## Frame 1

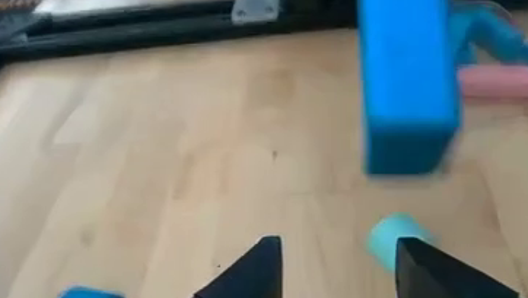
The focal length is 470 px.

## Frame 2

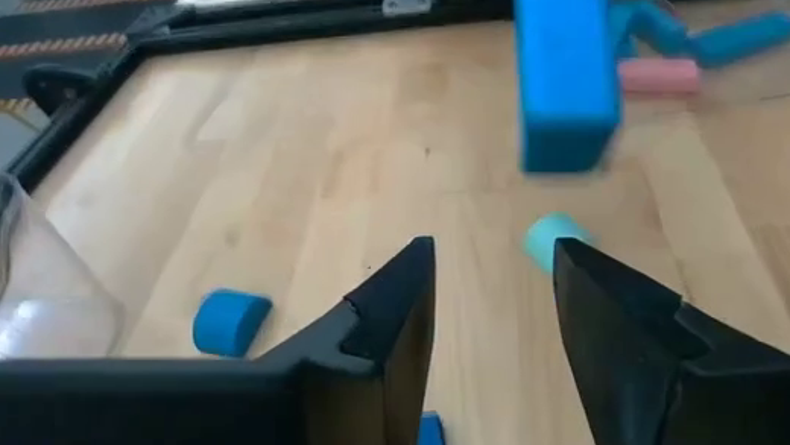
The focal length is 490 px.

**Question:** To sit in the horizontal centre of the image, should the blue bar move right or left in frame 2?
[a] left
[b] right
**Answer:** [a] left

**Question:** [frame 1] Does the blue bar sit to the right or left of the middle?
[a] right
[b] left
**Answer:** [a] right

